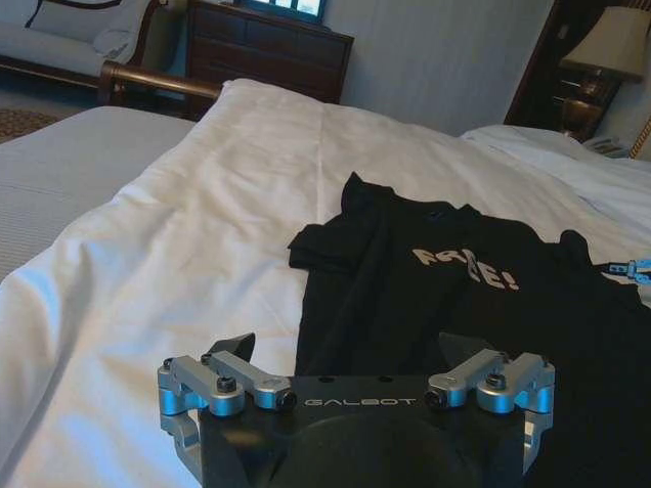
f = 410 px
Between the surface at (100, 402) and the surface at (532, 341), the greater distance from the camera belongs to the surface at (532, 341).
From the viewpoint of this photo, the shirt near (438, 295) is 45.8 centimetres away.
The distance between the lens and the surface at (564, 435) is 32.3 centimetres.
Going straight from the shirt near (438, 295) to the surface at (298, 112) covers 96.2 centimetres.
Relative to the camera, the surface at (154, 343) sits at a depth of 34.7 centimetres.
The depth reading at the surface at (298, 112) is 126.8 centimetres.
